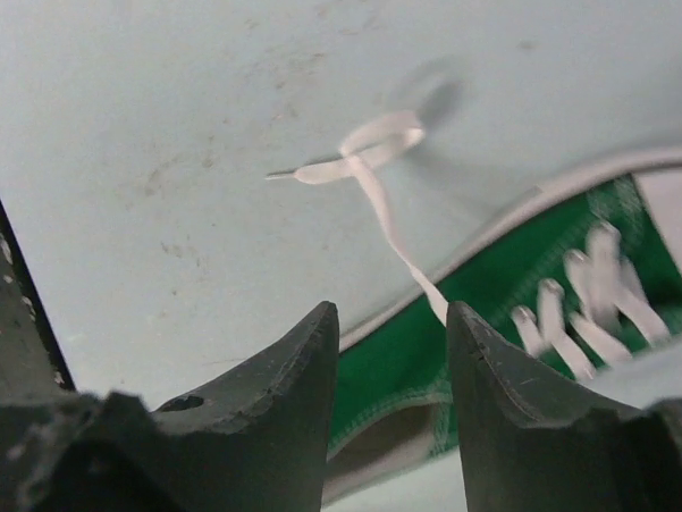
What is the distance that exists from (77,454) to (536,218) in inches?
8.53

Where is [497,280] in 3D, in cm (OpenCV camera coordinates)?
(7.2, 1.2, 21.9)

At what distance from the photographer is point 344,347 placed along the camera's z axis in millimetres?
260

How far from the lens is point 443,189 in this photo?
25.4 cm

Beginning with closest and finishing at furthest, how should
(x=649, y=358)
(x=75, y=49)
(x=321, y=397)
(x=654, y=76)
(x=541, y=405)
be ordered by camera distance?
(x=541, y=405) → (x=321, y=397) → (x=654, y=76) → (x=649, y=358) → (x=75, y=49)

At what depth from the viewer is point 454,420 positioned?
224 mm

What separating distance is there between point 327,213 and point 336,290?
4.4 centimetres

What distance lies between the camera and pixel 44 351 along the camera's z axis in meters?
0.339

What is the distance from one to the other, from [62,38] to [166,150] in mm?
84

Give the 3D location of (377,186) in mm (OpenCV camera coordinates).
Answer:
(20, -36, 256)

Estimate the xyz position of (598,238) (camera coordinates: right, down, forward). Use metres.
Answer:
(0.113, -0.007, 0.203)

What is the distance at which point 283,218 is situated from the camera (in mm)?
279

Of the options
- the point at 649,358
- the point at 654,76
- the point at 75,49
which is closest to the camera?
the point at 654,76

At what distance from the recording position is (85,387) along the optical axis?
33.9 centimetres

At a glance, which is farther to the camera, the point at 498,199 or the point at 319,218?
the point at 319,218

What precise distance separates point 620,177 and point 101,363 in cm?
32.4

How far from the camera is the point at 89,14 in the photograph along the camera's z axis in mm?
282

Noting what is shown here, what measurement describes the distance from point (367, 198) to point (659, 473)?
235 millimetres

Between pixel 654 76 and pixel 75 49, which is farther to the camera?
pixel 75 49

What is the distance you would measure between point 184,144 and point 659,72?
25.0 cm

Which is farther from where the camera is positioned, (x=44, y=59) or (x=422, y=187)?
(x=44, y=59)

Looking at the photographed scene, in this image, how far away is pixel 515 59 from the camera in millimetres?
231

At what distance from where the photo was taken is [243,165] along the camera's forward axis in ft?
0.913
